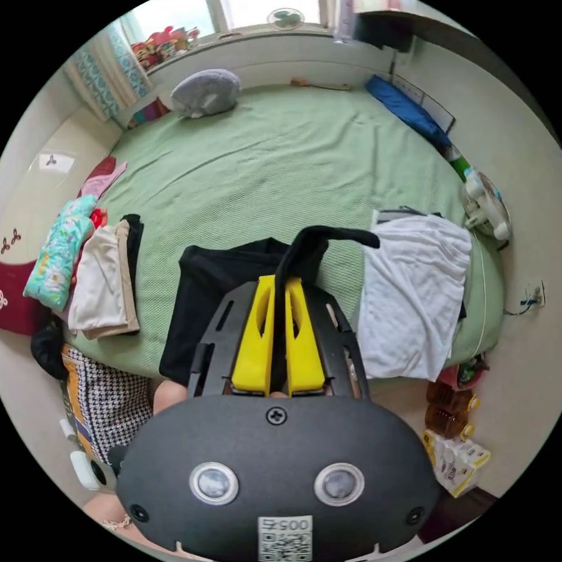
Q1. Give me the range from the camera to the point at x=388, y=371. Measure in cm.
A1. 28.1

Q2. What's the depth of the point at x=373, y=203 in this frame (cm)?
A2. 39.4

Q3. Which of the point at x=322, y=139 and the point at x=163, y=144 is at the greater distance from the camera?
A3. point at x=163, y=144

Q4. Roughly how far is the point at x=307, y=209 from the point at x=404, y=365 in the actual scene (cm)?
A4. 42.2

